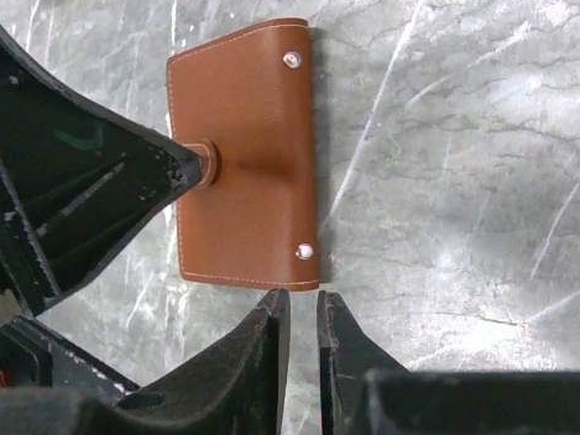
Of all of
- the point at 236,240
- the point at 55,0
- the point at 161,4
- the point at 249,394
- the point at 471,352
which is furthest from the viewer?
the point at 55,0

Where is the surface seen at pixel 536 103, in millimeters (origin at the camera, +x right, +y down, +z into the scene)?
(74, -34, 157)

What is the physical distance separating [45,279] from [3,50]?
6.0 cm

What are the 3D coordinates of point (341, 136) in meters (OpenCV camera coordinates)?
(0.020, -0.031, 0.207)

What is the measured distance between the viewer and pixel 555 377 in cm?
3.3

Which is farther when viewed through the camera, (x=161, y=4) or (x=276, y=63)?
(x=161, y=4)

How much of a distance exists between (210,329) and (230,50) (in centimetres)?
13.4

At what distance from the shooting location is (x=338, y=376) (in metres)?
0.083

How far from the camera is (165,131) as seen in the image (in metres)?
0.285

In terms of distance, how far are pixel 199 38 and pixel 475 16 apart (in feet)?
0.455

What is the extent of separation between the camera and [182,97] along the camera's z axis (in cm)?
24.9

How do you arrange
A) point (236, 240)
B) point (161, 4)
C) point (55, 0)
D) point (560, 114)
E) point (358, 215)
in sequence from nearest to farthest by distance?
point (560, 114)
point (358, 215)
point (236, 240)
point (161, 4)
point (55, 0)

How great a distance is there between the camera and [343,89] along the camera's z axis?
8.07 inches

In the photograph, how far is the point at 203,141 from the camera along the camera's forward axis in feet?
0.784

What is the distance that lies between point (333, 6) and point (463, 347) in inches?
5.30

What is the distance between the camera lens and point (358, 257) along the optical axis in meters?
0.206

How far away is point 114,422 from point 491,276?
0.151 metres

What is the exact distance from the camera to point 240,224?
0.230m

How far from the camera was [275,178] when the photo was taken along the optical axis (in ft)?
0.702

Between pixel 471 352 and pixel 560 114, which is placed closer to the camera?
pixel 560 114

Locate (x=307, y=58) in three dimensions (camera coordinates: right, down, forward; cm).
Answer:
(0.7, -6.1, 21.0)

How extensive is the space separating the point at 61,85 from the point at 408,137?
0.361ft

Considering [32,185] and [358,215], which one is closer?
[32,185]
